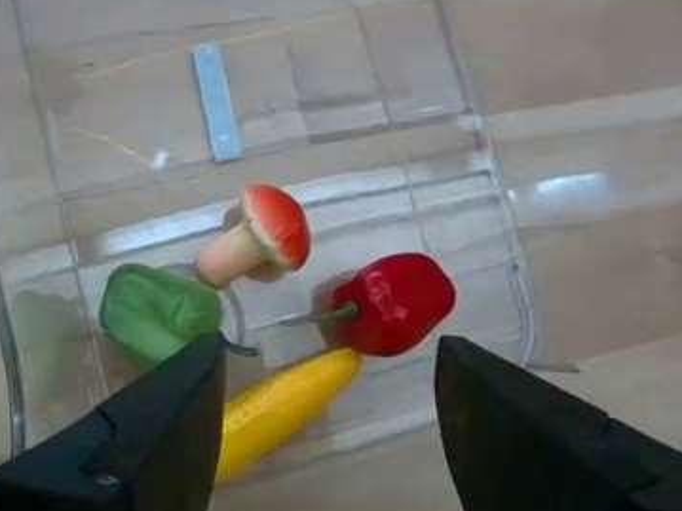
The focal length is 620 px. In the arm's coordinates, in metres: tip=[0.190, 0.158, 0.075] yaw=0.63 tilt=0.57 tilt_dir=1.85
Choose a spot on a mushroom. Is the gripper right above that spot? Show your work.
Mushroom: at (266, 242)
Spot straight below the gripper: (237, 377)
Offset right in the picture ≈ 0.005 m
Offset up in the picture ≈ 0.039 m
Picture right, in the arm's axes = (cos(yaw), sin(yaw)) = (cos(0.63), sin(0.63)) = (0.808, 0.589)
Picture up, in the arm's axes = (-sin(yaw), cos(yaw)) = (-0.589, 0.808)
Move = offset right × picture right + offset up × picture up = 0.005 × (0.808, 0.589) + 0.039 × (-0.589, 0.808) = (-0.019, 0.034) m
Target = tip + move = (0.190, 0.158) + (-0.019, 0.034) = (0.171, 0.192) m
Length of the move = √((-0.019)² + 0.034²) = 0.039 m
Lined up (within 0.02 m)? 0.039 ≥ 0.02, so no
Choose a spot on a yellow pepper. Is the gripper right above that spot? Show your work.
Yellow pepper: at (270, 411)
Spot straight below the gripper: (237, 377)
Offset right in the picture ≈ 0.007 m
Offset up in the picture ≈ -0.010 m
Picture right, in the arm's axes = (cos(yaw), sin(yaw)) = (cos(0.63), sin(0.63)) = (0.808, 0.589)
Picture up, in the arm's axes = (-sin(yaw), cos(yaw)) = (-0.589, 0.808)
Move = offset right × picture right + offset up × picture up = 0.007 × (0.808, 0.589) + (-0.010) × (-0.589, 0.808) = (0.012, -0.004) m
Target = tip + move = (0.190, 0.158) + (0.012, -0.004) = (0.202, 0.154) m
Length of the move = √(0.012² + (-0.004)²) = 0.013 m
Lined up (within 0.02 m)? 0.013 < 0.02, so yes
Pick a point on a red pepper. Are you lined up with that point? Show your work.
Red pepper: at (394, 302)
Spot straight below the gripper: (237, 377)
Offset right in the picture ≈ 0.043 m
Offset up in the picture ≈ 0.022 m
Picture right, in the arm's axes = (cos(yaw), sin(yaw)) = (cos(0.63), sin(0.63)) = (0.808, 0.589)
Picture up, in the arm's axes = (-sin(yaw), cos(yaw)) = (-0.589, 0.808)
Move = offset right × picture right + offset up × picture up = 0.043 × (0.808, 0.589) + 0.022 × (-0.589, 0.808) = (0.022, 0.043) m
Target = tip + move = (0.190, 0.158) + (0.022, 0.043) = (0.212, 0.201) m
Length of the move = √(0.022² + 0.043²) = 0.048 m
Lined up (within 0.02 m)? 0.048 ≥ 0.02, so no
